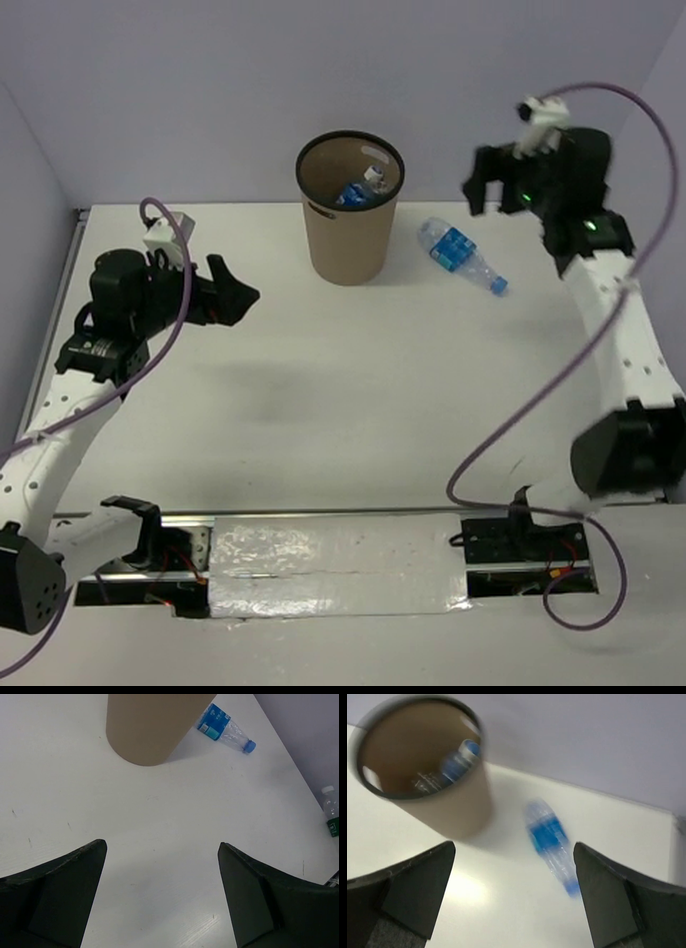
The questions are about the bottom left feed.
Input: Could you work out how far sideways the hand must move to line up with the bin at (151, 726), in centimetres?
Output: left by 2.7
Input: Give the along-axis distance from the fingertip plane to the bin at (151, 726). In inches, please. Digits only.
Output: 10.3
